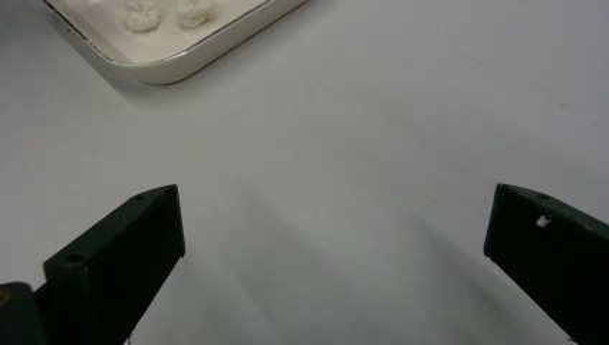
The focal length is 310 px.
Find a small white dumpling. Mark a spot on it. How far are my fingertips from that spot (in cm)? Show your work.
Where the fingertips would meet: pixel (328, 190), depth ≈ 11.2 cm
Small white dumpling: pixel (144, 22), depth ≈ 18.0 cm
Ahead = object depth - fingertip depth = 18.0 - 11.2 = 6.8 cm
Right of the fingertips ≈ -10.1 cm
Down from the fingertips ≈ -9.3 cm
Distance = √(ahead² + right² + down²) = √(6.8² + (-10.1)² + (-9.3)²) = 15.3 cm
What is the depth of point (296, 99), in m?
0.153
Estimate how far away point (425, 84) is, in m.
0.154
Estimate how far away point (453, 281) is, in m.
0.105
